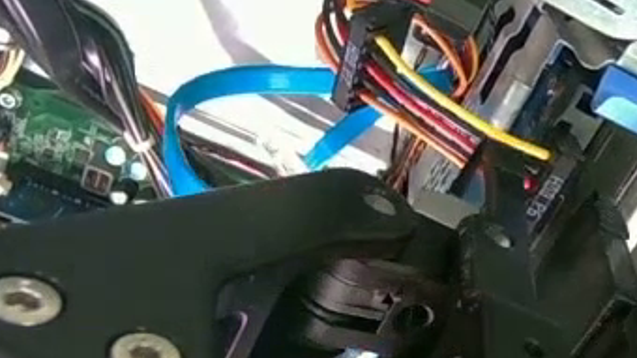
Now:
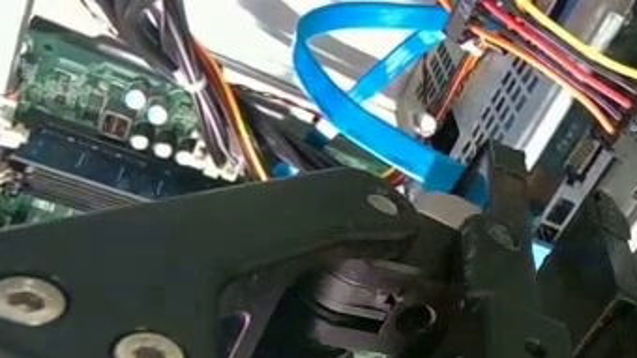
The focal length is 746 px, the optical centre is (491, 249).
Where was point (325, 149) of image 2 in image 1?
hidden
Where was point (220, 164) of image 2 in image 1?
hidden
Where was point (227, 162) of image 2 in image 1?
hidden
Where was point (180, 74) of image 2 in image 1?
[127, 133]
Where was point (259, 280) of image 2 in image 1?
on the gripper
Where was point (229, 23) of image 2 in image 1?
hidden
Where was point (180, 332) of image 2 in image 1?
on the gripper
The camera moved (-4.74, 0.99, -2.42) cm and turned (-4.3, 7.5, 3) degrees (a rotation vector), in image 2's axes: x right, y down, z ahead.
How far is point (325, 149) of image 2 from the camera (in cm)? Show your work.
Same point in image 1: hidden, so can't triangulate
Estimated depth ≈ 28.3 cm
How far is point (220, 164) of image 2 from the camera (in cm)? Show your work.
Same point in image 1: hidden, so can't triangulate
Estimated depth ≈ 28.0 cm
